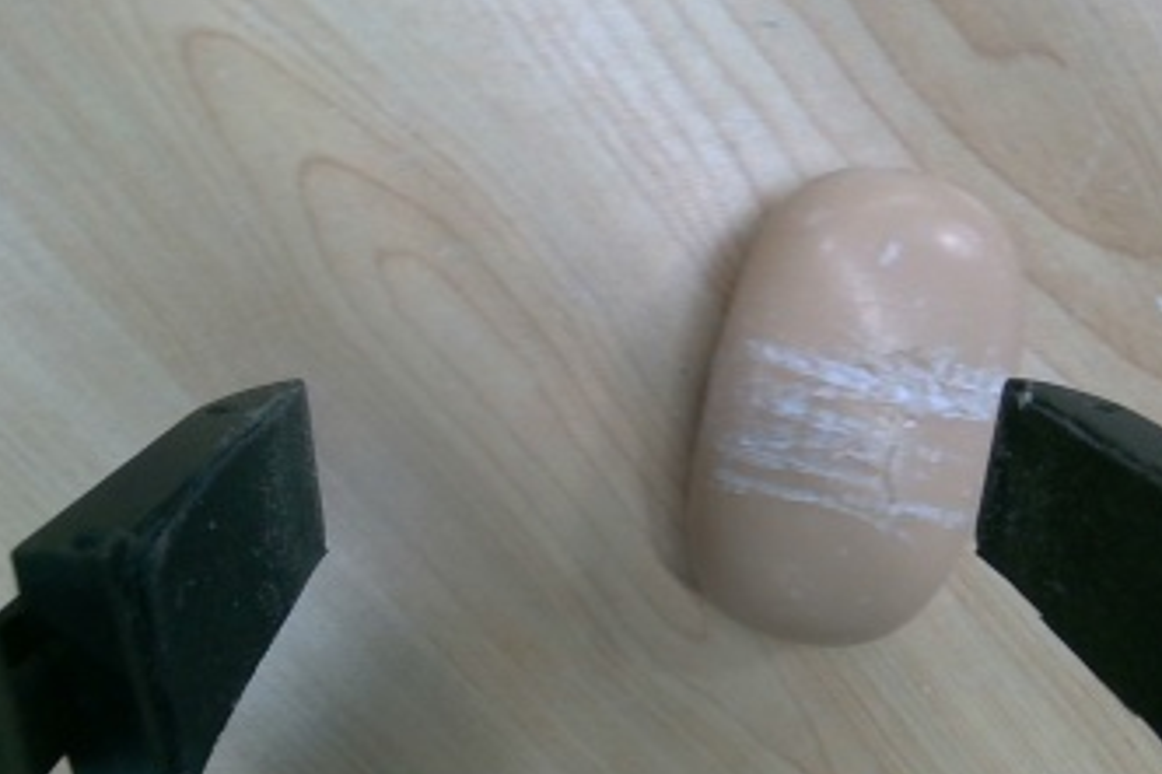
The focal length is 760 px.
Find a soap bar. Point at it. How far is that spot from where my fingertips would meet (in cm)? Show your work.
Where the fingertips would meet: at (667, 436), depth ~ 11.2 cm
Soap bar: at (859, 401), depth ~ 13.2 cm
Forward = object depth - fingertip depth = 13.2 - 11.2 = 2.0 cm
Right of the fingertips ~ 3.5 cm
Down from the fingertips ~ -0.5 cm
Distance = sqrt(forward**2 + right**2 + down**2) = sqrt(2.0**2 + 3.5**2 + (-0.5)**2) = 4.1 cm
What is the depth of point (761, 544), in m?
0.14
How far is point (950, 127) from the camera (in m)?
0.15
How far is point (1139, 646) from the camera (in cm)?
7.0
